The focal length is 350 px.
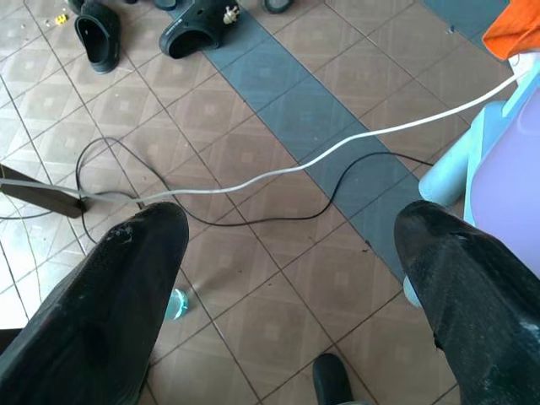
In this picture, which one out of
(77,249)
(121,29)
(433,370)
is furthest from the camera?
(121,29)

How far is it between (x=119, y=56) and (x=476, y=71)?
1.025m

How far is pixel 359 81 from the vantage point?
912 mm

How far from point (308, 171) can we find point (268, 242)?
0.673ft

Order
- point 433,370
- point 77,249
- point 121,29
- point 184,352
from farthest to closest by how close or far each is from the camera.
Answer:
1. point 121,29
2. point 77,249
3. point 184,352
4. point 433,370

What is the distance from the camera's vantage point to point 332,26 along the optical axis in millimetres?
972

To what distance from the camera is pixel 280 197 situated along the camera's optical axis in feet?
2.812

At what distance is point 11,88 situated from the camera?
3.533 feet

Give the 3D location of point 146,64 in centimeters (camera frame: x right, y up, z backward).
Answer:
(-38.2, 42.2, -102.4)

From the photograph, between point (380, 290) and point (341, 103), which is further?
point (341, 103)

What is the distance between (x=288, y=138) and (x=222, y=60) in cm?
32.6

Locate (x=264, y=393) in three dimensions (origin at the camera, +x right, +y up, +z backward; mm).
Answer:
(-17, -410, -734)

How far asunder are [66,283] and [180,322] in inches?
31.95

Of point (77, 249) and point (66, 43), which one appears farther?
point (66, 43)

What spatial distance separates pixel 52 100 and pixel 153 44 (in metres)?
0.354

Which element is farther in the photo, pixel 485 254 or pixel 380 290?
pixel 380 290

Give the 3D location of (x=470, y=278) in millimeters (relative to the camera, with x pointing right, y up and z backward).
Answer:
(39, -14, -66)

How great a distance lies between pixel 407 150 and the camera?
2.755ft

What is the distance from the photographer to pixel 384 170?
835mm

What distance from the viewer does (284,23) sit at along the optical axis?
0.999 metres

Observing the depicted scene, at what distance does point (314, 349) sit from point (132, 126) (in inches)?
30.07

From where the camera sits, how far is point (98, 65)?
101.3 centimetres

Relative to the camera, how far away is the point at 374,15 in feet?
3.159
